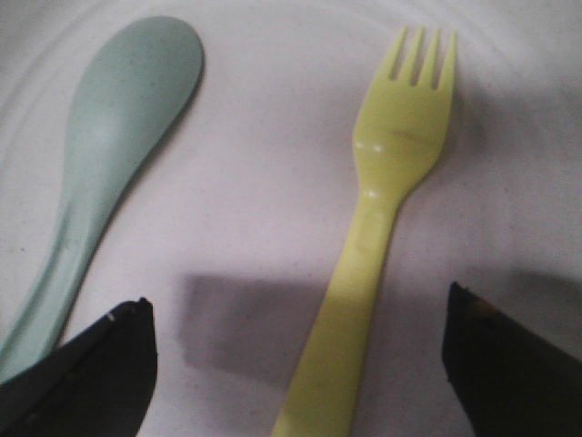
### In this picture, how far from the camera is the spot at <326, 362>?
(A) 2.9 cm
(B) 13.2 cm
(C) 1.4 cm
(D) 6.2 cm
(B) 13.2 cm

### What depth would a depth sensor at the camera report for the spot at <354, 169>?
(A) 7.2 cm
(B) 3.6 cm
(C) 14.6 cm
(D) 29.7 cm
(C) 14.6 cm

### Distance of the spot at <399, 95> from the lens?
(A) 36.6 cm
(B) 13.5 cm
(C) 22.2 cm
(B) 13.5 cm

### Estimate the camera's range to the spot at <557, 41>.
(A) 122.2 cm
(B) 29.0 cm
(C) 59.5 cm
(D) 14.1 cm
(D) 14.1 cm

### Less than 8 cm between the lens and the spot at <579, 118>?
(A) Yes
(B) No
(B) No

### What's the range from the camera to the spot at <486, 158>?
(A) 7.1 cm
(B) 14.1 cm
(B) 14.1 cm

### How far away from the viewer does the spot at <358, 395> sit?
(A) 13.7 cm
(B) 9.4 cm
(A) 13.7 cm

